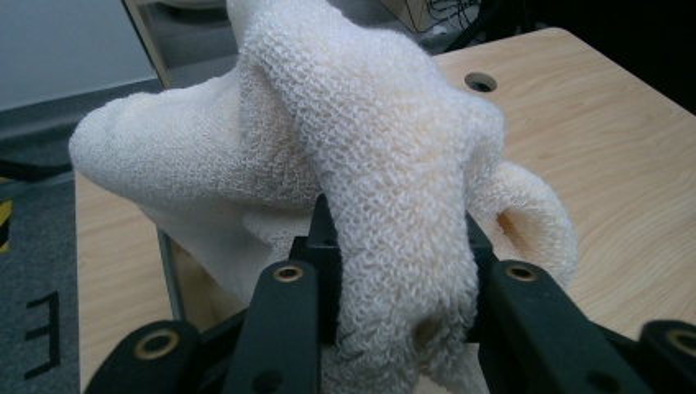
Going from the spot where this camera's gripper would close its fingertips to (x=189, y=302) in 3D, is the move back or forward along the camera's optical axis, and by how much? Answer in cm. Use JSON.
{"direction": "forward", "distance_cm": 14.1}

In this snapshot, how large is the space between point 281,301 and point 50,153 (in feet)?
4.89

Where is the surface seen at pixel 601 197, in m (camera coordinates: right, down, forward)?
(0.299, 0.001, 0.418)

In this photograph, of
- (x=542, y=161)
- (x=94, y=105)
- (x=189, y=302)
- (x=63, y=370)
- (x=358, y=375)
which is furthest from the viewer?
(x=94, y=105)

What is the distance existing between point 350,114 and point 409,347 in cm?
5.2

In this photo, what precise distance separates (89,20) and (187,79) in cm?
36.3

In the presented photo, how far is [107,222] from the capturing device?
0.37m

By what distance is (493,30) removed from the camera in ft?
4.67

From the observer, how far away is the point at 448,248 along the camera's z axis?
75mm

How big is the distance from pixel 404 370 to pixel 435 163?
45 millimetres

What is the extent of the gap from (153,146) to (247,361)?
0.301 ft

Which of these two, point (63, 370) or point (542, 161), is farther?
point (63, 370)

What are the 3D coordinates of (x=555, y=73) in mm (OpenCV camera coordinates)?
(329, -198, 562)

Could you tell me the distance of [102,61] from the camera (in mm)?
1217

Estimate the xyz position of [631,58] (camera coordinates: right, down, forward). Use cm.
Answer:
(89.9, -44.2, 112.4)

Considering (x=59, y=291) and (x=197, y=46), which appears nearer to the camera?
(x=59, y=291)

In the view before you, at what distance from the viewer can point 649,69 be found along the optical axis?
109.3 centimetres

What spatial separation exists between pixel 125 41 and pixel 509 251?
1463 millimetres

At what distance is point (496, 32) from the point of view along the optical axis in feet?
4.69

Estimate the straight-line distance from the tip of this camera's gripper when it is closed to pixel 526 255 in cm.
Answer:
5.6

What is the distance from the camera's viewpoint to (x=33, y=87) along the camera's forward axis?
118.6 centimetres

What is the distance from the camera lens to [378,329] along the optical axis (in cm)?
7.3

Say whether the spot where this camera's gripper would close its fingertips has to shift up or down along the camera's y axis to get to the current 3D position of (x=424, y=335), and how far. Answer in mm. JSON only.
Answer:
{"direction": "down", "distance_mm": 23}

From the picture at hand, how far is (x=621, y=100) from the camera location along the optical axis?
52.7cm

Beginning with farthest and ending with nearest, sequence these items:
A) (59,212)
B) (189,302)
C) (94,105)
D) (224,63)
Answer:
(224,63)
(94,105)
(59,212)
(189,302)

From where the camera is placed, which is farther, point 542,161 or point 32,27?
point 32,27

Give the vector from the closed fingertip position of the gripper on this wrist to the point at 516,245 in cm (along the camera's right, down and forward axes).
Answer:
(5.0, 1.0, 1.3)
